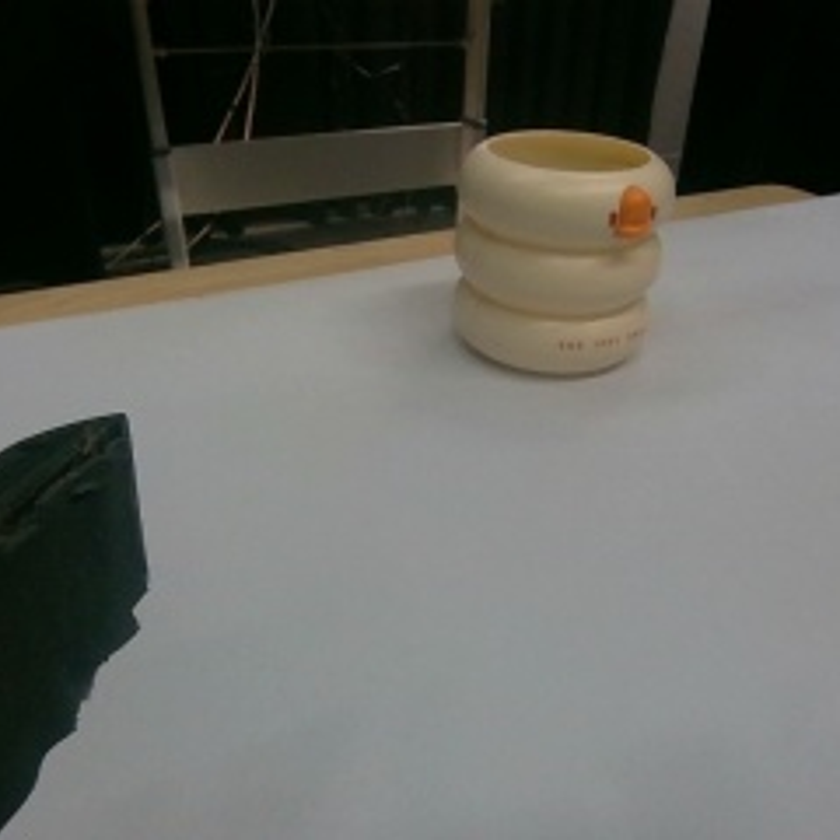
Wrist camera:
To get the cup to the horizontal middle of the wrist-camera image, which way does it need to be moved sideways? left
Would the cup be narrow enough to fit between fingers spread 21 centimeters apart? Yes.
